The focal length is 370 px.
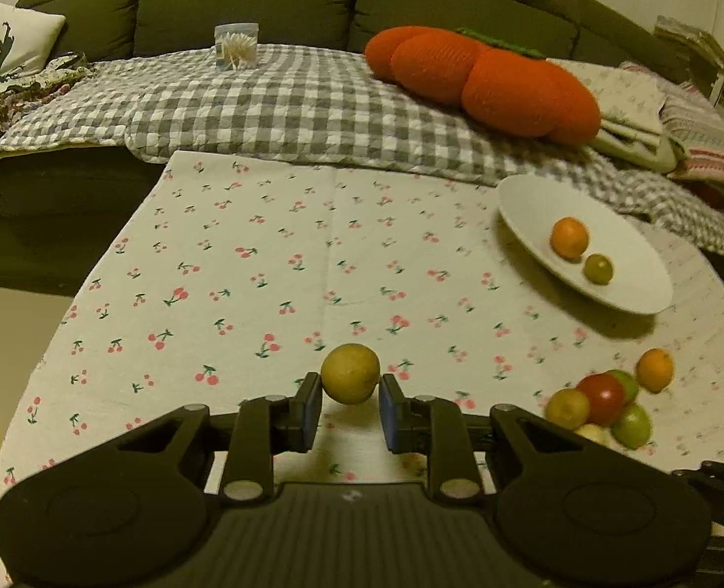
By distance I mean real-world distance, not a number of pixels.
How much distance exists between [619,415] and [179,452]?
0.831ft

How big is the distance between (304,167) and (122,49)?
0.820 meters

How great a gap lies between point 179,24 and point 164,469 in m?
1.024

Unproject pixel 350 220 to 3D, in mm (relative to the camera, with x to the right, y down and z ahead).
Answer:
(-11, -66, 327)

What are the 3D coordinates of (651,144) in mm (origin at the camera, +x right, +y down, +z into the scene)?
(564, -290, 505)

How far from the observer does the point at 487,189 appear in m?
0.406

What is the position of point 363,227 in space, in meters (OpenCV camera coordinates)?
(0.002, -0.058, 0.321)

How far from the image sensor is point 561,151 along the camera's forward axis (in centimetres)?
45.3

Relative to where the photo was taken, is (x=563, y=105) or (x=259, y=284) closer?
(x=259, y=284)

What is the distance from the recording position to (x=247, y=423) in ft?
0.288

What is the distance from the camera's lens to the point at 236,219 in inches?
12.02

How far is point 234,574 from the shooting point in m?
0.039

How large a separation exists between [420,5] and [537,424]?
0.961 metres

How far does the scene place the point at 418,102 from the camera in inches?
16.74

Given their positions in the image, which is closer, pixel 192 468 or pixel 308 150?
pixel 192 468

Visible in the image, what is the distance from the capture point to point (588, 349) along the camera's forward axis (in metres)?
0.254

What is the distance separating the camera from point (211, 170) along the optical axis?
0.349 m

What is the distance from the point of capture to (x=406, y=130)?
1.290 feet

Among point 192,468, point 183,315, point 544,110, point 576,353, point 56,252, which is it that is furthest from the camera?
point 56,252

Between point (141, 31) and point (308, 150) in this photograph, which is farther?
point (141, 31)

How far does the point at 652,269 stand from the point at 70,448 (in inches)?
20.25

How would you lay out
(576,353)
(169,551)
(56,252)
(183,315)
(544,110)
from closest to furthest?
(169,551) → (183,315) → (576,353) → (544,110) → (56,252)

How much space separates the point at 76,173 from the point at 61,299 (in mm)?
343
